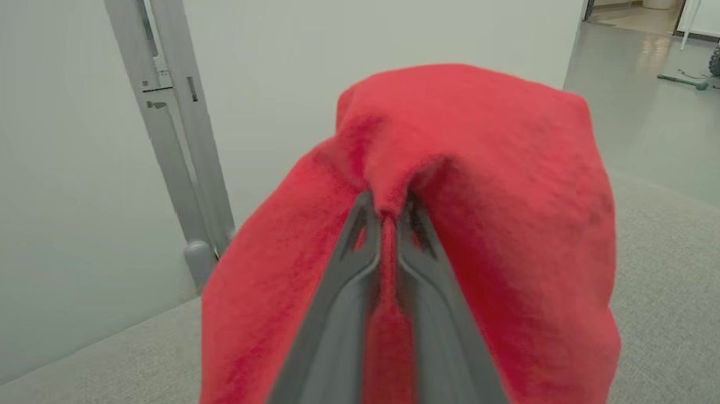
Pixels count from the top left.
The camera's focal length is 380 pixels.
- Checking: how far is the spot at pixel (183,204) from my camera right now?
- 60.9 cm
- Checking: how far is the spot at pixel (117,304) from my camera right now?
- 62.4 cm
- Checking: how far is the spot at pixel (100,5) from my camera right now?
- 43.8 cm
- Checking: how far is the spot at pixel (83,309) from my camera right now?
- 59.5 cm
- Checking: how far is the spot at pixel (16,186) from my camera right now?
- 47.7 cm
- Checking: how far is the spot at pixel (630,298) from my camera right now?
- 35.0 cm
